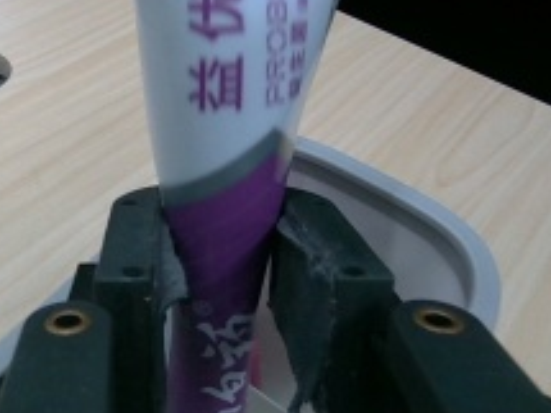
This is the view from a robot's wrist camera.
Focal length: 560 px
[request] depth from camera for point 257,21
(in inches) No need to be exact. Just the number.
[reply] 3
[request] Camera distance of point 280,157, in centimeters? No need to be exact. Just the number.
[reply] 9
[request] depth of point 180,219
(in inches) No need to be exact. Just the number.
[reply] 3
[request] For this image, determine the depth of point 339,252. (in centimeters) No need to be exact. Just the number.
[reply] 8
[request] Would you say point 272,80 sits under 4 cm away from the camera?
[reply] No
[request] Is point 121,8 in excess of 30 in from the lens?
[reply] No
